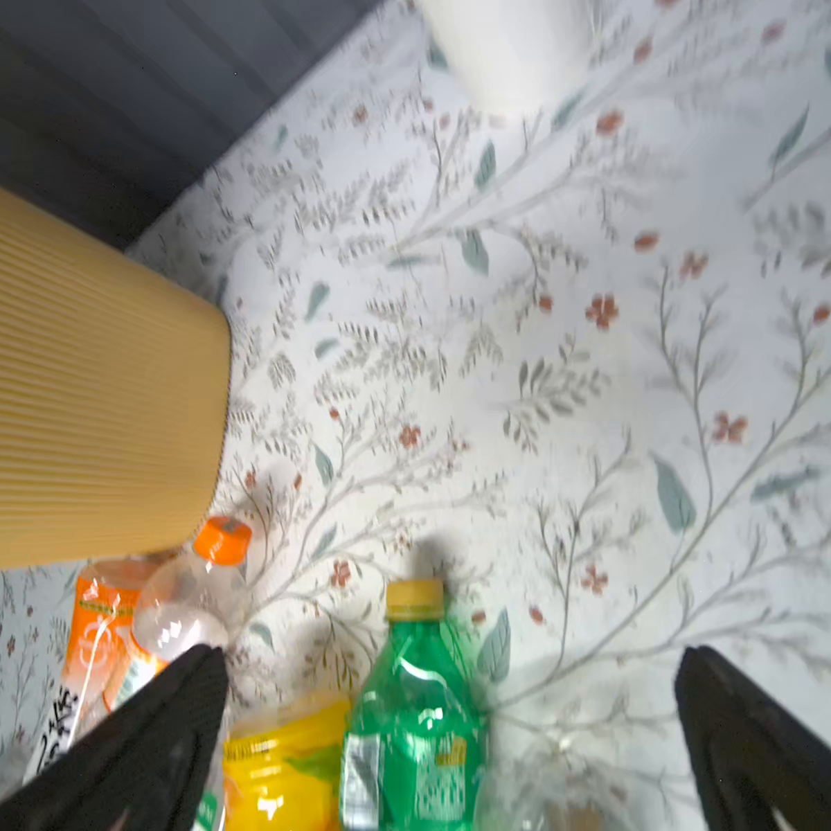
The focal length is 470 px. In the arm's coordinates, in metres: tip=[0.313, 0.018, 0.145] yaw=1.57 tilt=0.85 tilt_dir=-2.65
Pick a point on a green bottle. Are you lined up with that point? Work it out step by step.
Green bottle: at (416, 719)
Going straight down, the gripper lands at: (595, 595)
Offset right in the picture: about -0.080 m
Offset up in the picture: about -0.051 m
Picture right, in the arm's axes = (cos(yaw), sin(yaw)) = (cos(1.57), sin(1.57)) = (0.001, 1.000)
Picture up, in the arm's axes = (-sin(yaw), cos(yaw)) = (-1.000, 0.001)
Move = offset right * picture right + offset up * picture up = -0.080 * (0.001, 1.000) + (-0.051) * (-1.000, 0.001) = (0.051, -0.080) m
Goal = tip + move = (0.313, 0.018) + (0.051, -0.080) = (0.364, -0.062) m
Length of the move = sqrt(0.051^2 + (-0.080)^2) = 0.095 m
Lined up (within 0.02 m)? 0.095 >= 0.02, so no
